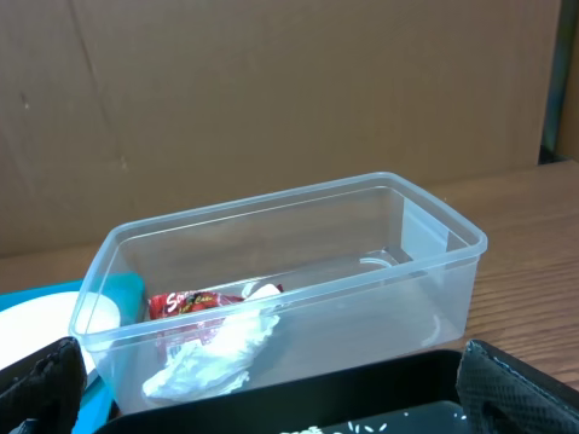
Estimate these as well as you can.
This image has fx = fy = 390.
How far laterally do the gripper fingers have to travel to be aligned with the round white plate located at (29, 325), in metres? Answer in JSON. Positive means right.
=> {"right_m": -0.262}
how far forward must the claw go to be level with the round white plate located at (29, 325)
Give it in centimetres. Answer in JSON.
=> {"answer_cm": 26.0}
